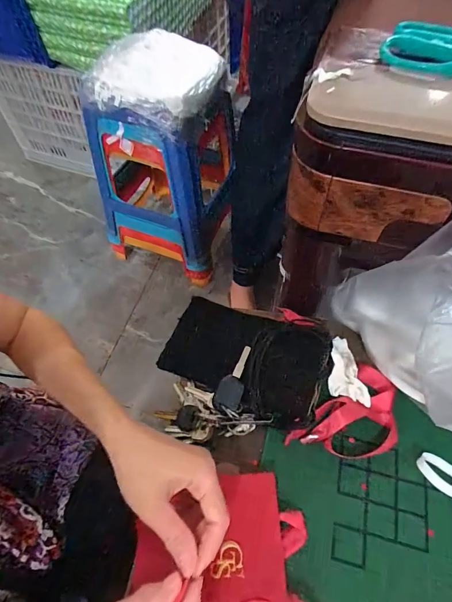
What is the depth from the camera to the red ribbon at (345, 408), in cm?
38.7
